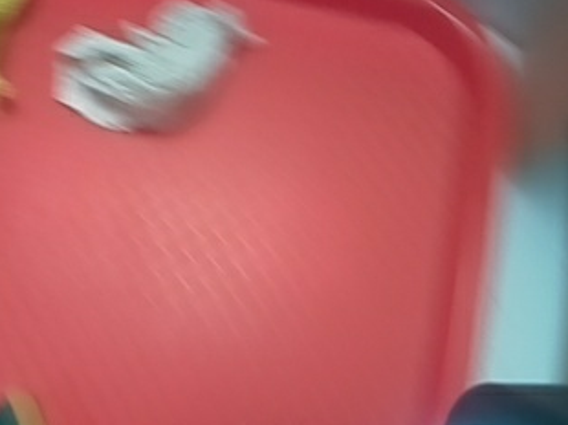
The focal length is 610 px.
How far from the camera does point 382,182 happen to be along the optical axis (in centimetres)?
28.7

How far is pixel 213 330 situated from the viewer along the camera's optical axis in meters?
0.264

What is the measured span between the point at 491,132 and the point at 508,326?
0.088 meters

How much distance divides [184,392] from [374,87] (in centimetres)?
16.6

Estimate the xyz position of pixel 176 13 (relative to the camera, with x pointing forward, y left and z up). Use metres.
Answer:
(0.267, 0.047, 0.089)

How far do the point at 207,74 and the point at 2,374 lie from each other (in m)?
0.162

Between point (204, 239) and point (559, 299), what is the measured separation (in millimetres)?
162

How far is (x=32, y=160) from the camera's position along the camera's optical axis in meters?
0.270

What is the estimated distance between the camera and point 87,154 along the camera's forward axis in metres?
0.273

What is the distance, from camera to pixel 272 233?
0.276 meters

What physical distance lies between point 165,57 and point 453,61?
0.138m

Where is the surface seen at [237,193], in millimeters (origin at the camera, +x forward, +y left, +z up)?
(278, 21, 9)

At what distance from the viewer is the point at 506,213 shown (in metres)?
0.292

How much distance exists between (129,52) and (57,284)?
0.107 meters

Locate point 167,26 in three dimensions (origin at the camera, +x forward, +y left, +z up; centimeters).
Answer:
(26.4, 5.0, 8.3)

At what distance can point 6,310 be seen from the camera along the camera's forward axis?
254mm

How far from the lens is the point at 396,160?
0.290 meters

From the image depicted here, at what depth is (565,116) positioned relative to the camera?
0.303 meters
